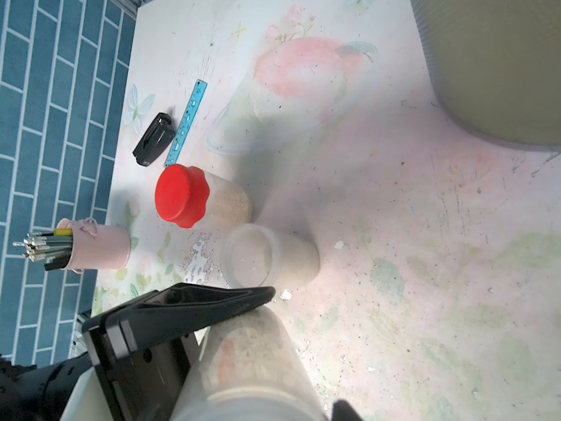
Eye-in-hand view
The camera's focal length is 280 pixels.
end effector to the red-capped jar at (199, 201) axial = 0.263 m
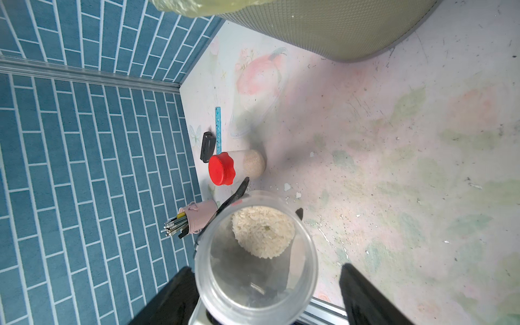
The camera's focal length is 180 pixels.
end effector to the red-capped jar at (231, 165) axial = 0.303 m
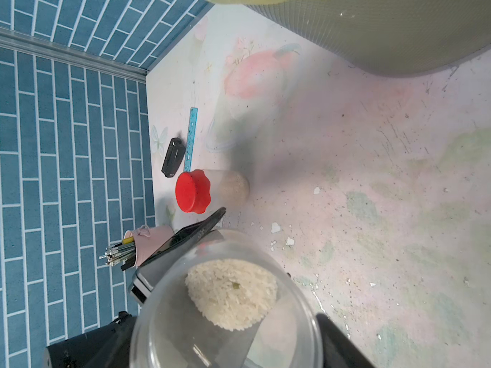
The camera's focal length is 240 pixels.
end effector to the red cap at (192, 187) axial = 0.287 m
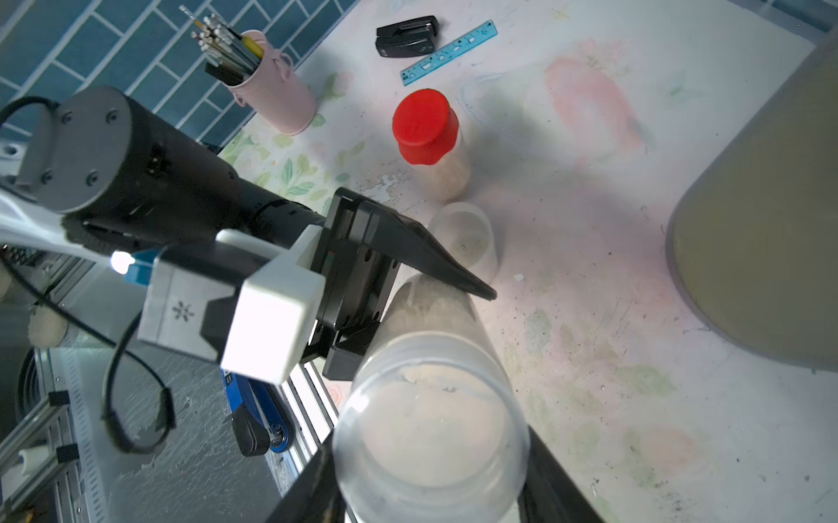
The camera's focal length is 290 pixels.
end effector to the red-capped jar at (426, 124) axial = 0.278 m
